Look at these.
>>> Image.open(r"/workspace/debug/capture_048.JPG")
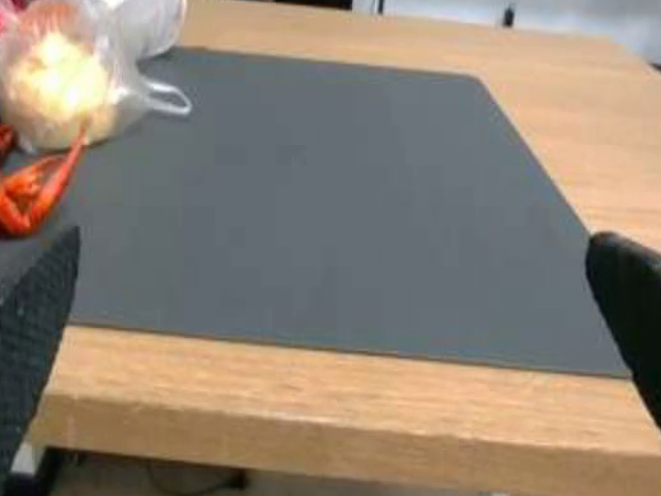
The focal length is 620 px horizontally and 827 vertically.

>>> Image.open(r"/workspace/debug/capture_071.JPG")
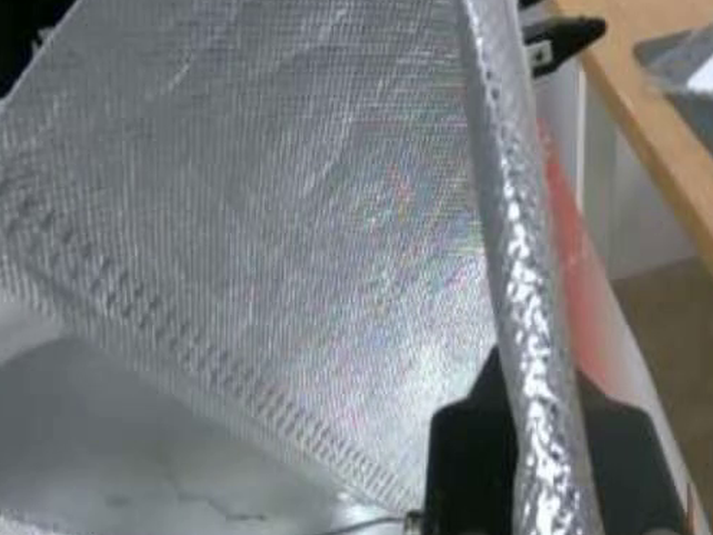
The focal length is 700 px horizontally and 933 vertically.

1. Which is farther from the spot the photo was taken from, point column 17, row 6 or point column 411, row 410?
point column 17, row 6
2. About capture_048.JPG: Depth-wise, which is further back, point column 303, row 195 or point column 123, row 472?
point column 123, row 472
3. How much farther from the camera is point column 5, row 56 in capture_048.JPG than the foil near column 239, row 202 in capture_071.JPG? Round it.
0.16 m
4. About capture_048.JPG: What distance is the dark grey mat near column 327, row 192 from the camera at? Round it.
0.37 m
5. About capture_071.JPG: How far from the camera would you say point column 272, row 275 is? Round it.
0.21 m
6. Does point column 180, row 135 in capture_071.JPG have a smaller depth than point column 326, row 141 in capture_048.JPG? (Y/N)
Y
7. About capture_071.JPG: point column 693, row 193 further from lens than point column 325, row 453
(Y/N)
Y
